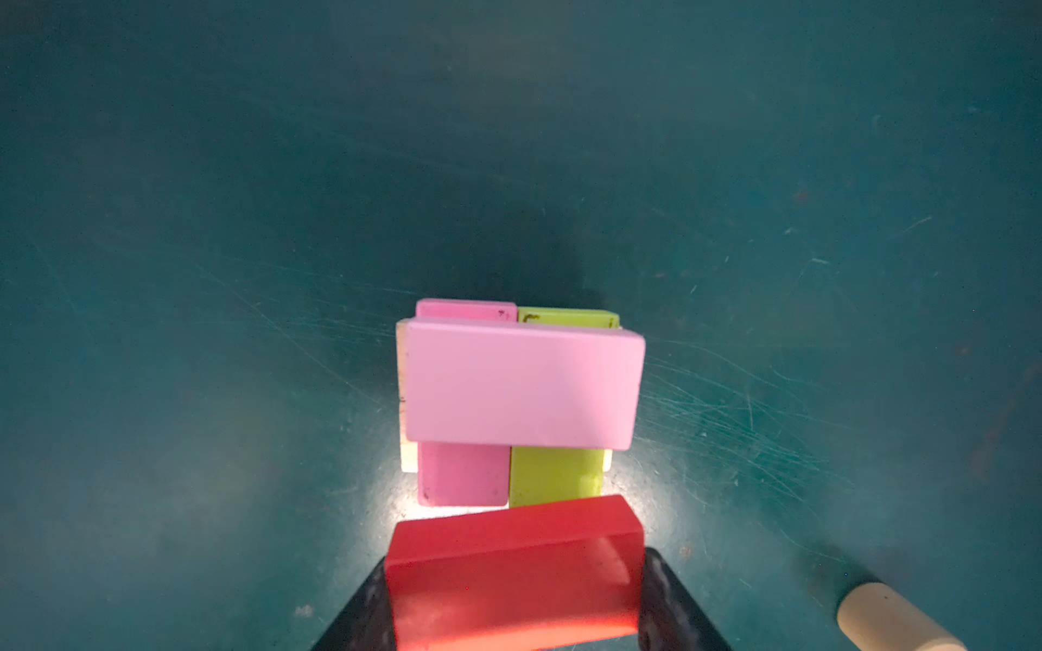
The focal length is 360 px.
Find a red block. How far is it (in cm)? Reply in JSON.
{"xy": [526, 577], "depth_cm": 8.5}
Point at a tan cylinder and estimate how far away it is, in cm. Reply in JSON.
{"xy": [881, 620], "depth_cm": 15.8}
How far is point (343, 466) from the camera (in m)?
0.143
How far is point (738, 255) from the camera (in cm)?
13.5
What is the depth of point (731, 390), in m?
0.146
